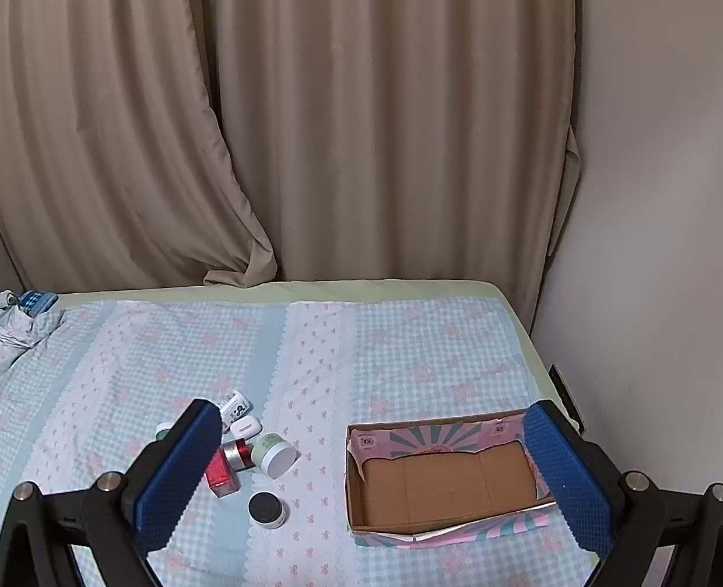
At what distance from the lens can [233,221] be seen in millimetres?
969

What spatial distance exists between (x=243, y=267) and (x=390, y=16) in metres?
0.824

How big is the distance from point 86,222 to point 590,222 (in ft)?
5.055

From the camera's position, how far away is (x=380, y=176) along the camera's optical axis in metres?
0.906

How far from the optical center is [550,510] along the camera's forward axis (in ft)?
1.402

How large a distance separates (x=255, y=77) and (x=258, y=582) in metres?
1.077

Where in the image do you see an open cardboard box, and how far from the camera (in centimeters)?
[446, 481], 52.7 centimeters

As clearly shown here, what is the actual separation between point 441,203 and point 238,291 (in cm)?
63.3

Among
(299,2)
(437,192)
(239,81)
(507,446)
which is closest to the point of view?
(507,446)

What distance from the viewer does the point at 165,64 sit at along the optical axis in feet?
2.284

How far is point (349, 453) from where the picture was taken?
49.2cm

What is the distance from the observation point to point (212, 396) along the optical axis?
0.694 m

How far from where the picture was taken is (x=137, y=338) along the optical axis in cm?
83.6

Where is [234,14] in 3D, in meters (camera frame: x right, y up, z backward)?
(-0.320, 0.697, -0.646)

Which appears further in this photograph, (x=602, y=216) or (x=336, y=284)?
(x=336, y=284)

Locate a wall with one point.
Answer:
(691, 254)

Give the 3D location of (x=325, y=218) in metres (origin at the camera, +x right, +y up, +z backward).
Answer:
(-0.102, 0.213, -1.000)

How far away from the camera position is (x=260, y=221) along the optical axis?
3.219ft

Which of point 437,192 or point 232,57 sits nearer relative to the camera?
point 232,57
